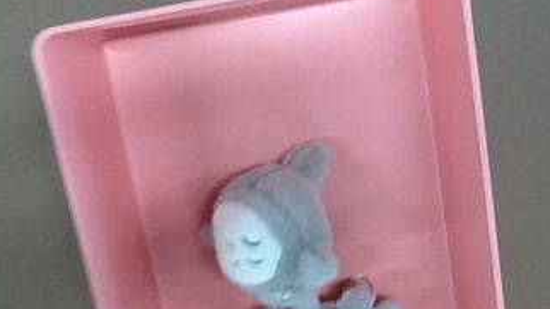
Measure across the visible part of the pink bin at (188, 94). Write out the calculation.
Real size ≈ 24.4 cm
Edges: (91, 280), (493, 210)
Apparent size = sqrt((493 - 91)^2 + (280 - 210)^2) = 408 px
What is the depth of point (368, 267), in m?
0.497
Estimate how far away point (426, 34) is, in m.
0.447
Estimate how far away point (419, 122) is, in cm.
47.1
